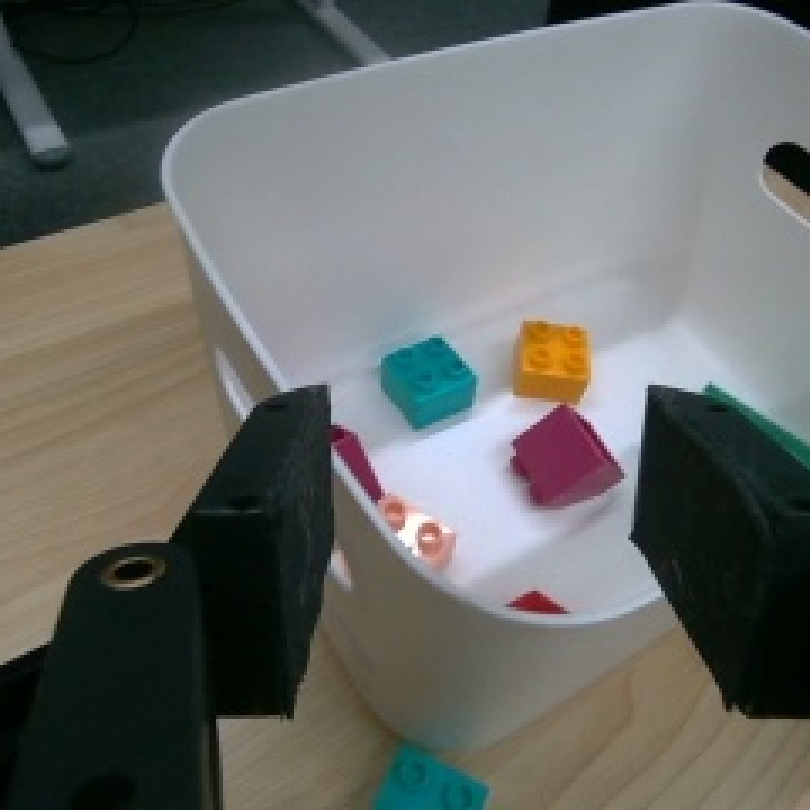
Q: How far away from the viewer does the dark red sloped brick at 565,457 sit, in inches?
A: ~11.7 inches
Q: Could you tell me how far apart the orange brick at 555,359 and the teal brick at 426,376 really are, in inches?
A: ~2.4 inches
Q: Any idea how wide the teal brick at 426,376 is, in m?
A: ~0.037 meters
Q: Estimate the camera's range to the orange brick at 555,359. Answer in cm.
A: ~33.5 centimeters
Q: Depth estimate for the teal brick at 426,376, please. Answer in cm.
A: ~31.8 centimeters
